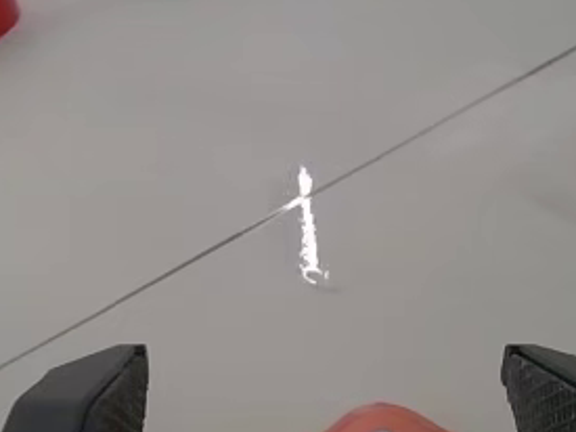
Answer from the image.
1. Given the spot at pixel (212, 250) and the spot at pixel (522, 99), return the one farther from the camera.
The spot at pixel (522, 99).
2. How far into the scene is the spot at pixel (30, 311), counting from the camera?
25.6 centimetres.
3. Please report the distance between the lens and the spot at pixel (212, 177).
30.7 centimetres.
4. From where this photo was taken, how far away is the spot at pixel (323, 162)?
30.4 centimetres.
